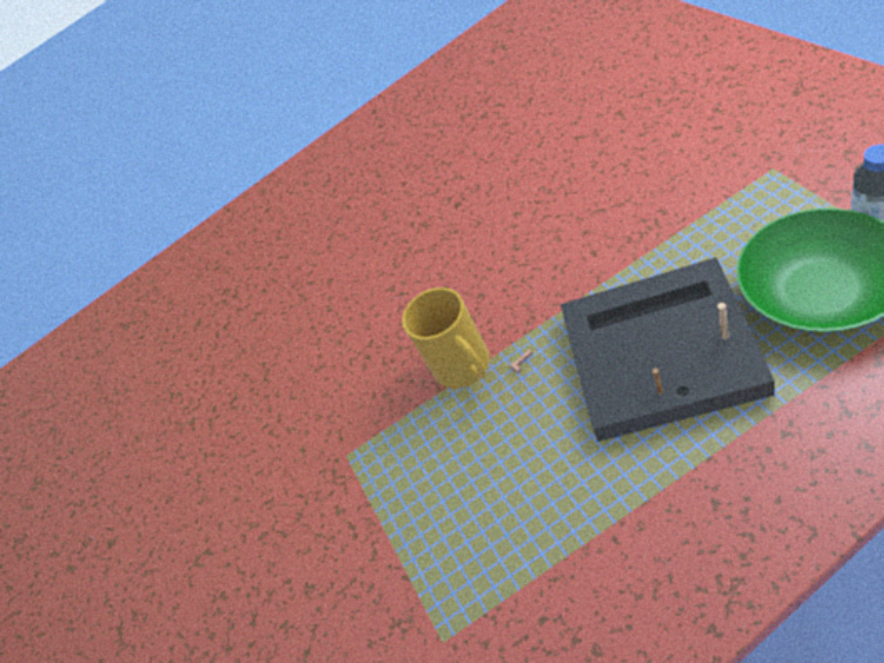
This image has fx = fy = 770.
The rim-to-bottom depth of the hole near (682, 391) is 0.7 cm.
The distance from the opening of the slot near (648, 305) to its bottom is 2.0 cm.
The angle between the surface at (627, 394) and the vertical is 90°.
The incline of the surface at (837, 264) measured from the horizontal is 3°.
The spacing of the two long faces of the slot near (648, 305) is 2.5 cm.
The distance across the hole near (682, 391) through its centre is 1.4 cm.
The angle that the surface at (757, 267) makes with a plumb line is 46°.
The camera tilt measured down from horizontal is 47°.
